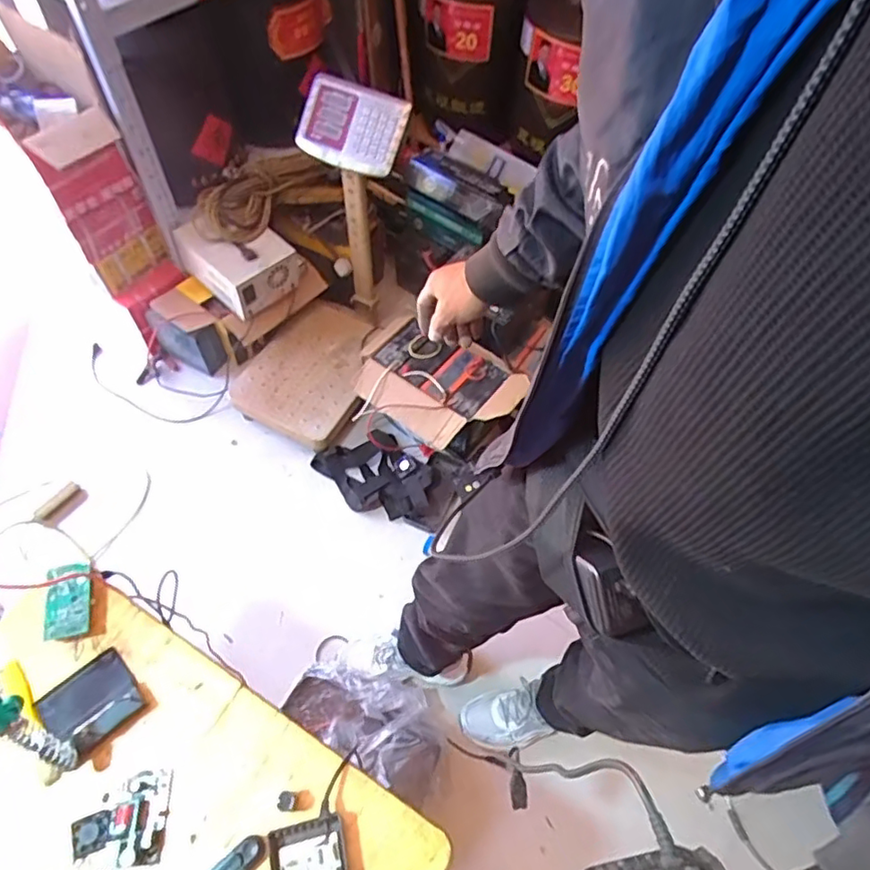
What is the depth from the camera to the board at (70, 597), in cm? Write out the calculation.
Opposite edges: (70, 564), (66, 640)
Physical span parallel to the image plane ≈ 10.3 cm
Apparent span = √((70 − 66)² + (640 − 564)²) = 76 px
Focal length ≈ 590 px
Distance = focal length × physical span / apparent span = 590 × 10.3 / 76 = 80.0 cm
